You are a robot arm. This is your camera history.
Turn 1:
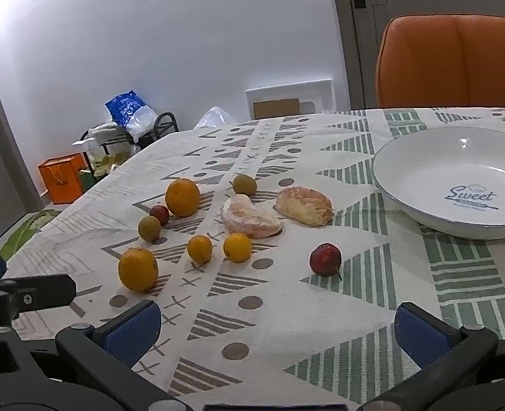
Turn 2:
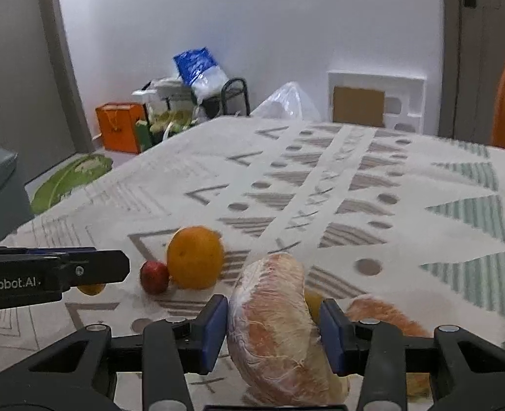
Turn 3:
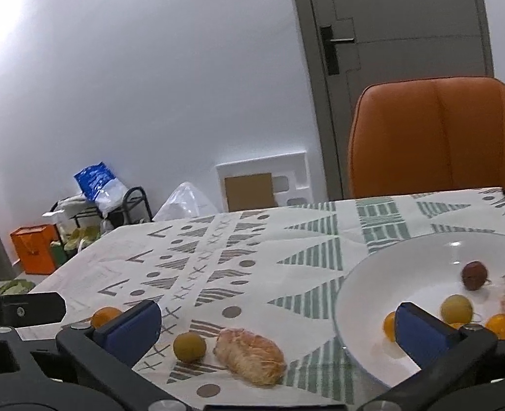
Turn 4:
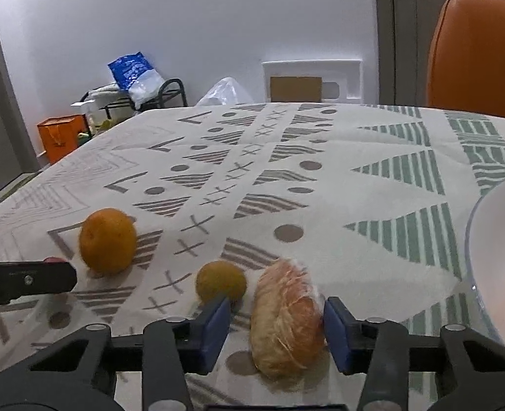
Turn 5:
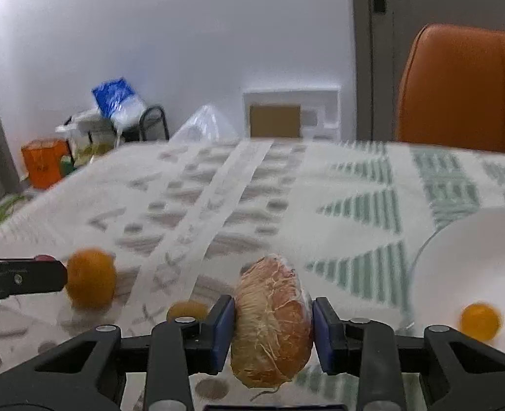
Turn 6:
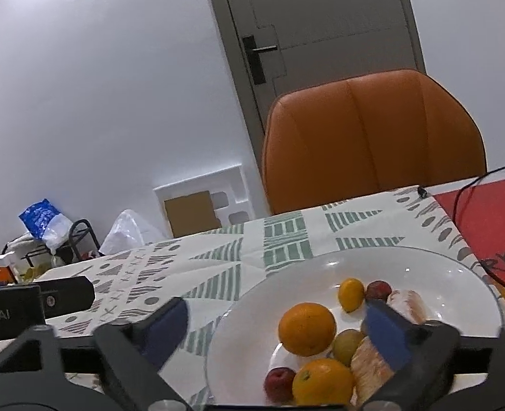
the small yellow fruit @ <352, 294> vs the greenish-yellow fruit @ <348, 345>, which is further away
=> small yellow fruit
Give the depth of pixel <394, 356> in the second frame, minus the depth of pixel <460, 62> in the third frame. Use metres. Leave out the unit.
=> -1.3
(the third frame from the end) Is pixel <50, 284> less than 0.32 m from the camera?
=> Yes.
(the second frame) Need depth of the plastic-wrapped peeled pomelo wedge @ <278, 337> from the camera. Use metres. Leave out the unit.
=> 0.1
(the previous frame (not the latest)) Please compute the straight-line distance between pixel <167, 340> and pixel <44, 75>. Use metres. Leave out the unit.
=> 2.6
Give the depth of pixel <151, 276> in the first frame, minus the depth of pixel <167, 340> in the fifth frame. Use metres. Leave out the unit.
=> 0.2
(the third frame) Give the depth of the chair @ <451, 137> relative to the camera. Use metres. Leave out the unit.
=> 0.7
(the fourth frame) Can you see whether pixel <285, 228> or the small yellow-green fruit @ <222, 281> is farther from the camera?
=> pixel <285, 228>
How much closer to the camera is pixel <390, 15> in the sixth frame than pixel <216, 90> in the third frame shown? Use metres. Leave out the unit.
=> 0.3
